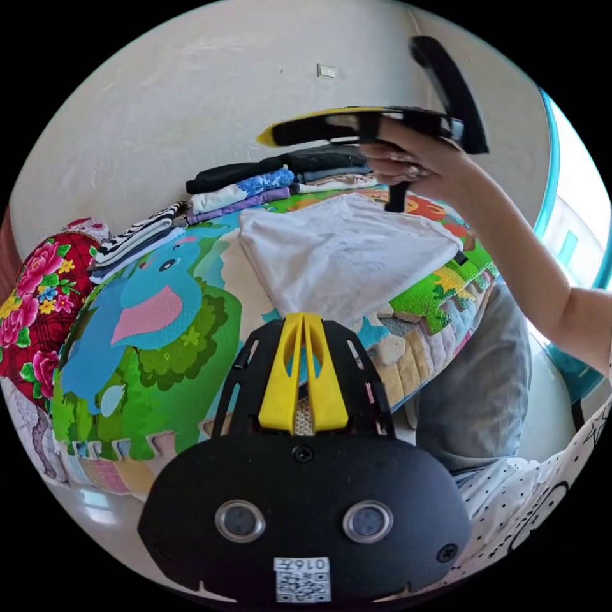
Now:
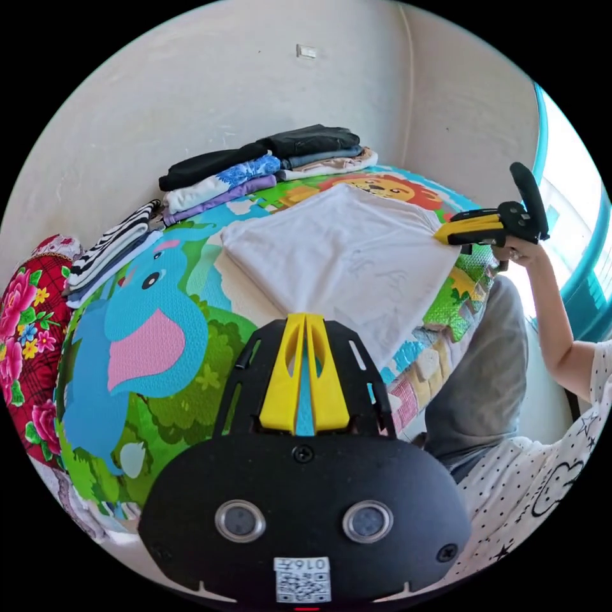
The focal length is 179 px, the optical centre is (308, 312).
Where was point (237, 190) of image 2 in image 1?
[254, 199]
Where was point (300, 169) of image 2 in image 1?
[313, 184]
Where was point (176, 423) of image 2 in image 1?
[156, 370]
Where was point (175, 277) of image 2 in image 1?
[187, 263]
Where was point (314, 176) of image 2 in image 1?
[326, 190]
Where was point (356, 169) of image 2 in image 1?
[366, 186]
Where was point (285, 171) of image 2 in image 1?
[299, 185]
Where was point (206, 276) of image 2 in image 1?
[211, 264]
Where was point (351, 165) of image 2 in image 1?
[362, 181]
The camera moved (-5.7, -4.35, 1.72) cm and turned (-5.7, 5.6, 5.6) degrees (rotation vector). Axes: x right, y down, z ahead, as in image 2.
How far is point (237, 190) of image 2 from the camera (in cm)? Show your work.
Same point in image 1: (254, 199)
Lens distortion: too large to triangulate
Estimated depth ≈ 45.3 cm
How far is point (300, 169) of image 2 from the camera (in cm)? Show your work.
Same point in image 1: (313, 184)
Lens distortion: too large to triangulate
Estimated depth ≈ 52.1 cm
